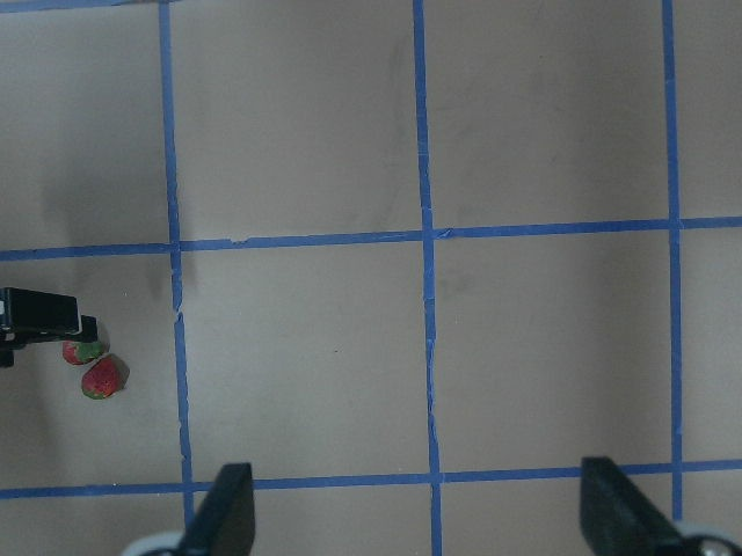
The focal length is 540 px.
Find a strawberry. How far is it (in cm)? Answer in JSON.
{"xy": [101, 381], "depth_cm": 50.2}
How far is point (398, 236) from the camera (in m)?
0.518
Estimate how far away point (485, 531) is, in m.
0.532
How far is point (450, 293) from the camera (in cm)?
52.1
